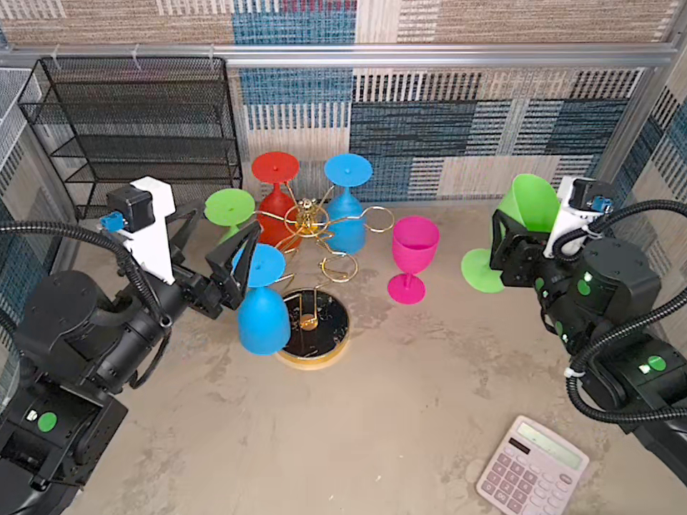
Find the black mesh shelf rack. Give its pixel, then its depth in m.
(99, 124), 1.090 m
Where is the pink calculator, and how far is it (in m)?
(530, 459), 0.853 m
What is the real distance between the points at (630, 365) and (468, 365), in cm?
47.3
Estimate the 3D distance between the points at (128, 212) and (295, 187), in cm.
80.9
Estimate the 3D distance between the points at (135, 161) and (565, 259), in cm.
89.8
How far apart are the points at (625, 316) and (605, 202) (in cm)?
12.2
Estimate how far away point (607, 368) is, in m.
0.52
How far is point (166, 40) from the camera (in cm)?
95.3
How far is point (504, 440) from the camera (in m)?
0.87
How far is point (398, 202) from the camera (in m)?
1.27
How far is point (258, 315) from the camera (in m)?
0.80
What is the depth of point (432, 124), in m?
1.11
